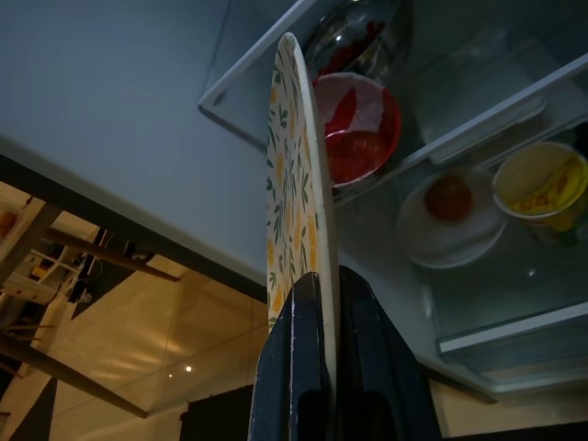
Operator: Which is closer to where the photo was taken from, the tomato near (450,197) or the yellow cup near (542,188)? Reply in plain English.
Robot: Of the tomato near (450,197) and the yellow cup near (542,188), the shallower in depth is the yellow cup.
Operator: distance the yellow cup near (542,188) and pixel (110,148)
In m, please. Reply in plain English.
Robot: The segment joining the yellow cup near (542,188) and pixel (110,148) has a length of 0.415m.
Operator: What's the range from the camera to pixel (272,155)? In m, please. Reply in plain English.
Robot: The z-distance from the camera to pixel (272,155) is 0.204m.
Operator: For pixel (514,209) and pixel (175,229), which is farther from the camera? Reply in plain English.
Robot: Of pixel (514,209) and pixel (175,229), the one with the larger depth is pixel (514,209).
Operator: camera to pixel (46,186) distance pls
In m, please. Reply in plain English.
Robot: Pixel (46,186) is at a depth of 0.224m.
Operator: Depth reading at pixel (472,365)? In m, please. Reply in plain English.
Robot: Pixel (472,365) appears at a camera distance of 0.544m.
